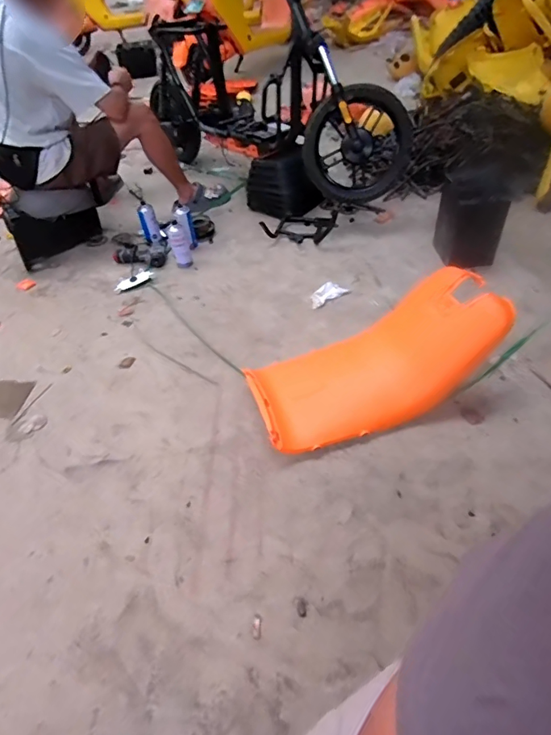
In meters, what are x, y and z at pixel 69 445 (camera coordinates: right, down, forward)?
(-0.540, 0.203, 1.162)

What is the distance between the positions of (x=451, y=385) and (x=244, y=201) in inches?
55.97

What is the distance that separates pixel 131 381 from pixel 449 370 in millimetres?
899

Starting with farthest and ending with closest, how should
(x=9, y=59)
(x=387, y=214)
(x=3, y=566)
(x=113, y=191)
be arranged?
(x=113, y=191) → (x=387, y=214) → (x=9, y=59) → (x=3, y=566)

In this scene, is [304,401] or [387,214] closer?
[304,401]

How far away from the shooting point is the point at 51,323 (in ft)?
4.959

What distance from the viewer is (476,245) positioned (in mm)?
1632

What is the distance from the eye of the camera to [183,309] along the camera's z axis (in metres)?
1.543

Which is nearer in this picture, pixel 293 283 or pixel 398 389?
pixel 398 389

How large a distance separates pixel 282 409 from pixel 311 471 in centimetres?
16.8

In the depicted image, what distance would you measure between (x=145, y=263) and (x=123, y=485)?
3.252 ft

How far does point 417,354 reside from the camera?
1.185 m

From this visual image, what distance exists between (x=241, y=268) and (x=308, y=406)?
2.491 feet

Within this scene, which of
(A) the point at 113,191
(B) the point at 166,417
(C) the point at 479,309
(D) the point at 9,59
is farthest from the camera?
(A) the point at 113,191

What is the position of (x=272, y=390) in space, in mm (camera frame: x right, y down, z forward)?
(-7, 59, 1136)

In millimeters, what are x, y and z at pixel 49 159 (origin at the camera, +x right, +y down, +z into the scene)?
(-843, -775, 1658)

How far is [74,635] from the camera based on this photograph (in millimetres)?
840

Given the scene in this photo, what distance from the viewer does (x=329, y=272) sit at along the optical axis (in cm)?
168.0

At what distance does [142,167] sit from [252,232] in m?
1.131

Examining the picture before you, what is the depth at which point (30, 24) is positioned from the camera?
145.5cm

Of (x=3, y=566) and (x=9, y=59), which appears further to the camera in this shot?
(x=9, y=59)

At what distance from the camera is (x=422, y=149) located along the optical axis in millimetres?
2293

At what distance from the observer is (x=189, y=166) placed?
2.520m
